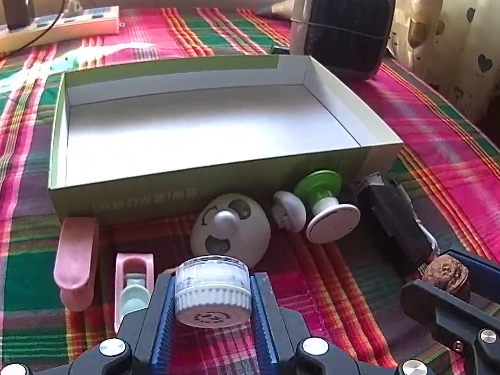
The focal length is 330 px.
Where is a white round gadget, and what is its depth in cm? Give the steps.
Location: (230, 231)
Edge pixels: (196, 220), (270, 235)
Size in pixels = √((270 - 196)² + (235 - 220)²) = 76 px
Real size ≈ 4.1 cm
Depth = focal length × real size / size in pixels = 330 × 4.1 / 76 = 17.8 cm
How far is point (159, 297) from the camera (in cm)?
10.3
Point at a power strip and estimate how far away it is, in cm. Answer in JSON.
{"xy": [39, 34], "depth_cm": 37.9}
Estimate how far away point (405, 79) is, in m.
0.409
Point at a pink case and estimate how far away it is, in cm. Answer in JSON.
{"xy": [75, 261], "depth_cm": 14.5}
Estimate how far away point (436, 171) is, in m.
0.257
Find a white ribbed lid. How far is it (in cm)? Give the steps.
Location: (211, 291)
Edge pixels: (174, 293), (250, 290)
Size in pixels = √((250 - 174)² + (293 - 290)²) = 76 px
Real size ≈ 2.6 cm
Depth = focal length × real size / size in pixels = 330 × 2.6 / 76 = 11.3 cm
